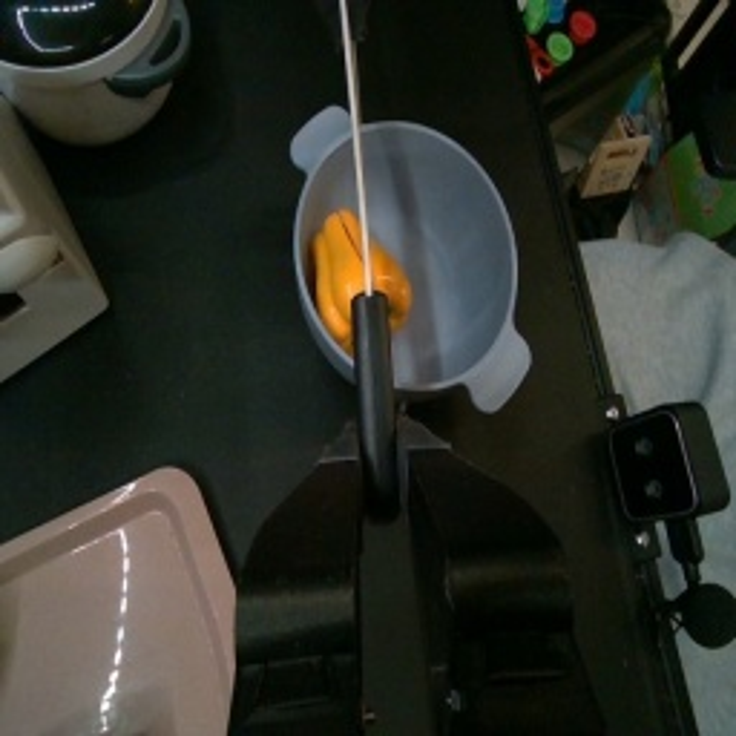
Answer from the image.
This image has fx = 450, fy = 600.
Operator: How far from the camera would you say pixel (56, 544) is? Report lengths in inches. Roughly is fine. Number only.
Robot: 8
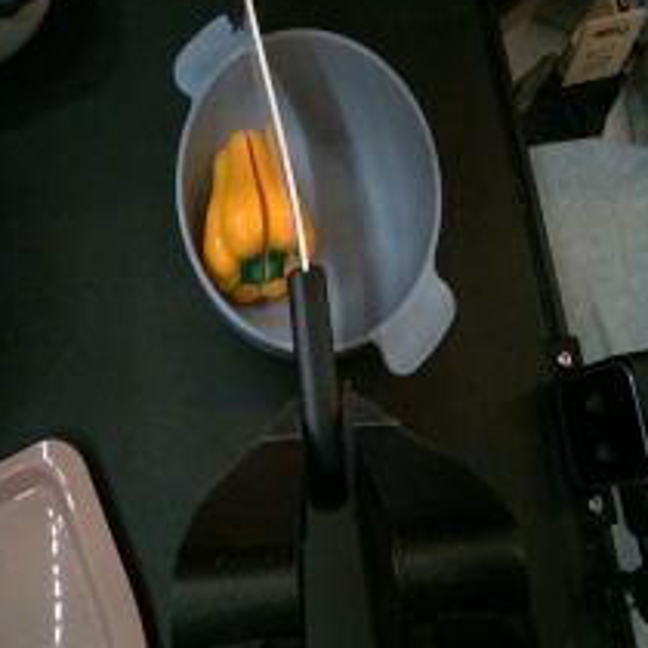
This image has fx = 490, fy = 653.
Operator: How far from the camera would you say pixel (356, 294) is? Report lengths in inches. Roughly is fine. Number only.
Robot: 10
